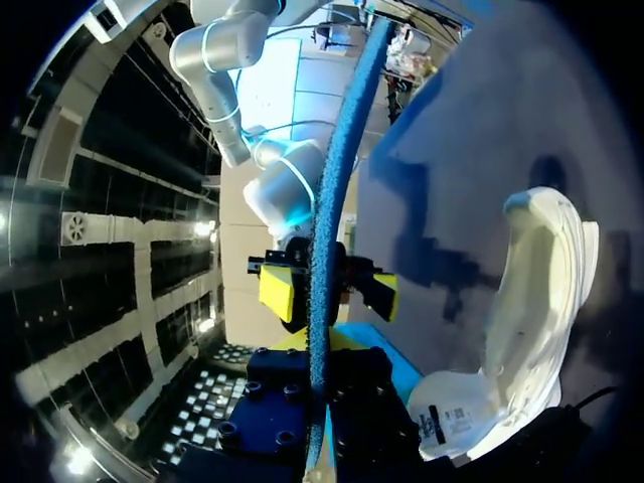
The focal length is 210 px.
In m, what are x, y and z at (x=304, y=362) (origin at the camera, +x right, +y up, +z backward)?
(-0.006, -0.046, -0.075)

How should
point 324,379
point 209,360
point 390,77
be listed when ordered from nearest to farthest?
point 324,379 → point 390,77 → point 209,360

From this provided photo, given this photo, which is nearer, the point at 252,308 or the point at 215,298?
the point at 252,308

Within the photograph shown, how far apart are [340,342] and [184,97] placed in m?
6.578

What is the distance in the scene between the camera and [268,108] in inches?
61.14

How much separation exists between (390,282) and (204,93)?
0.491 meters

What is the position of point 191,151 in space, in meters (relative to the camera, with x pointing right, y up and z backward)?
(-3.646, 2.699, -4.806)

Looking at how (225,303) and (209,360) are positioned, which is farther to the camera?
(209,360)

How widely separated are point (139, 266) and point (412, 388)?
5418 mm

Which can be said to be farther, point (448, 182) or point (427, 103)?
point (427, 103)

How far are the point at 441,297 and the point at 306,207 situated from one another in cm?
28.5

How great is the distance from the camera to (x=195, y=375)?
5.131m

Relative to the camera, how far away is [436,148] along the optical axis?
14.08 inches

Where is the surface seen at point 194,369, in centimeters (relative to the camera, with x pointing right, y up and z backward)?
(-420.8, -413.7, -534.3)

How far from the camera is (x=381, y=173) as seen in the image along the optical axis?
0.673 m

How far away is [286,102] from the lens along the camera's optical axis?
152.9 cm

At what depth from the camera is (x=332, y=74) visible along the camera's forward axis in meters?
1.974

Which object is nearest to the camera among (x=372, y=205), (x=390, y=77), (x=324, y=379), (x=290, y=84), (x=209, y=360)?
(x=324, y=379)

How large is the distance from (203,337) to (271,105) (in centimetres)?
753.6

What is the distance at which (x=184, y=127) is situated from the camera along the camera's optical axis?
424.7cm

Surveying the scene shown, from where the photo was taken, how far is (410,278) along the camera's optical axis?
454 mm

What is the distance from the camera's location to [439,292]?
33.8 cm

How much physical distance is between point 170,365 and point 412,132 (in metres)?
7.008
